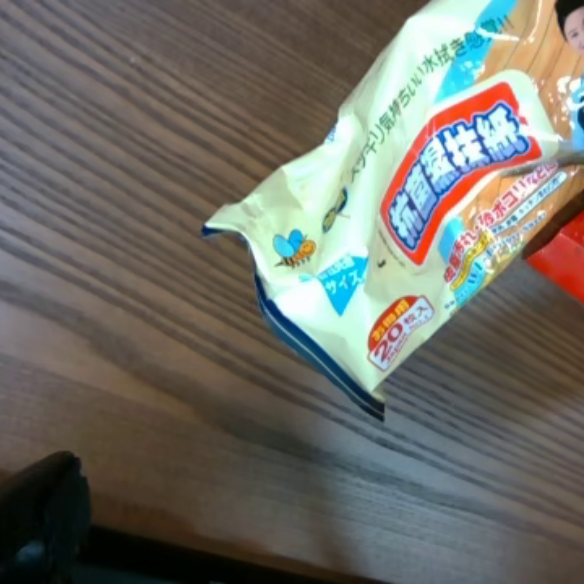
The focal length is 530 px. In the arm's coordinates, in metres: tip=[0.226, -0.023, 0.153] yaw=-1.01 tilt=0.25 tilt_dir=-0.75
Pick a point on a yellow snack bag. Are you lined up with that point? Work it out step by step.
Yellow snack bag: pixel (510, 106)
Going straight down, the gripper lands at: (273, 260)
Gap right in the image ≈ 0.097 m
Gap up in the image ≈ 0.057 m
Image right, in the arm's axes = (cos(yaw), sin(yaw)) = (cos(-1.01), sin(-1.01)) = (0.532, -0.847)
Image up, in the arm's axes = (-sin(yaw), cos(yaw)) = (0.847, 0.532)
Move = gap right · image right + gap up · image up = 0.097 · (0.532, -0.847) + 0.057 · (0.847, 0.532) = (0.100, -0.052) m
Goal = tip + move = (0.226, -0.023) + (0.100, -0.052) = (0.326, -0.075) m
Distance to move = √(0.100² + (-0.052)²) = 0.113 m
Lined up (within 0.02 m)? 0.113 ≥ 0.02, so no
